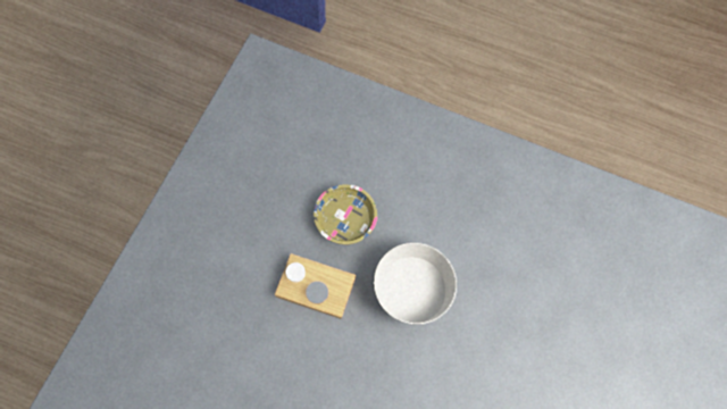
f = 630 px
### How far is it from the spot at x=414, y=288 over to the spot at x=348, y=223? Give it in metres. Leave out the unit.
0.153

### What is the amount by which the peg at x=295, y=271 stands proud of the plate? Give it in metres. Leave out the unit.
0.010

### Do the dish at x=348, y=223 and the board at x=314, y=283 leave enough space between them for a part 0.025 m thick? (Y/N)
Y

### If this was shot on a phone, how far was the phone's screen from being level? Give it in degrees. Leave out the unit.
21

